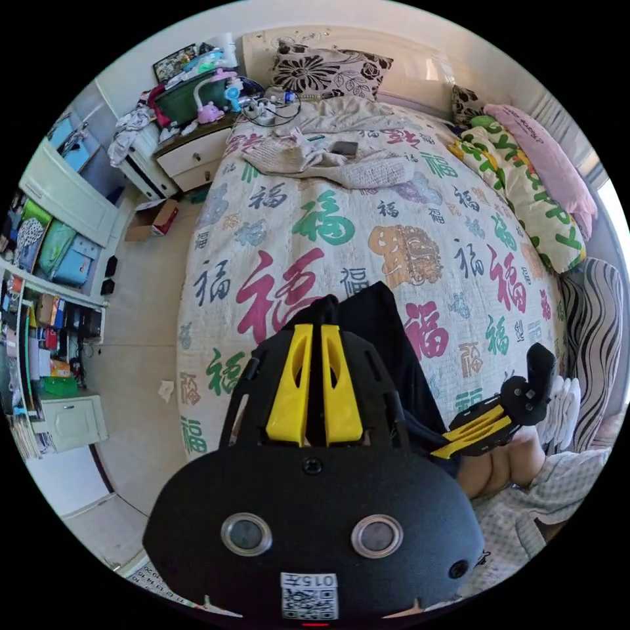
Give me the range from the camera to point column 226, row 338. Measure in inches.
roughly 15.1 inches
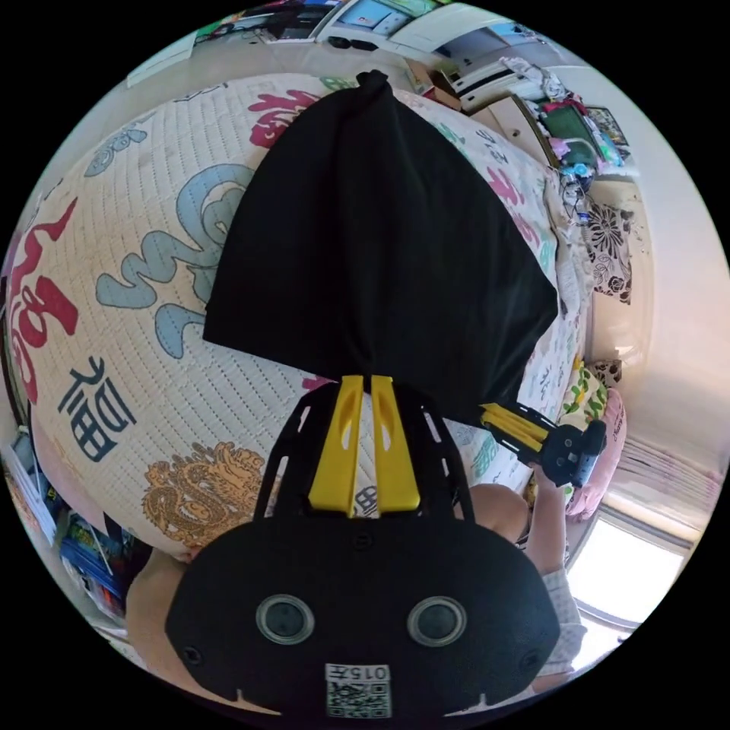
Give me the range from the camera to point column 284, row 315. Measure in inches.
roughly 6.6 inches
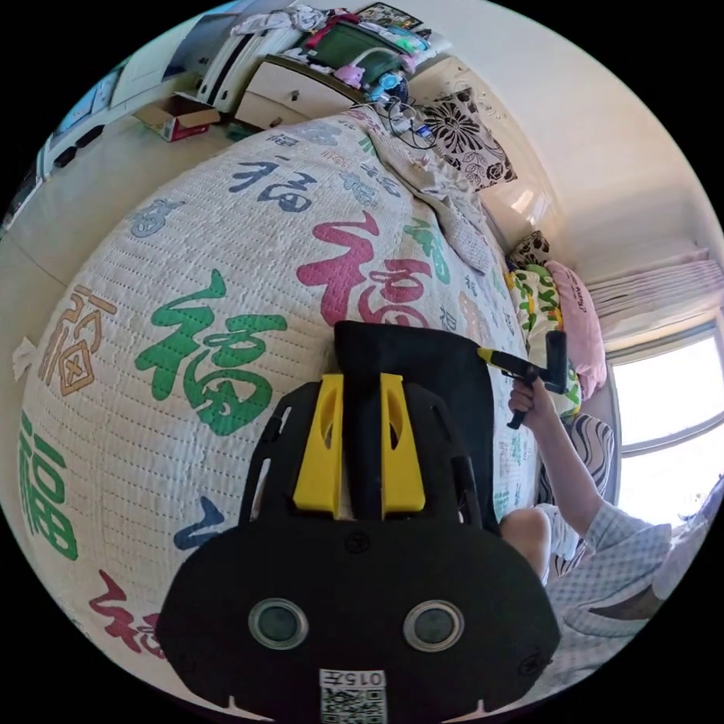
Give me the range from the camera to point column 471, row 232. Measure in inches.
roughly 19.2 inches
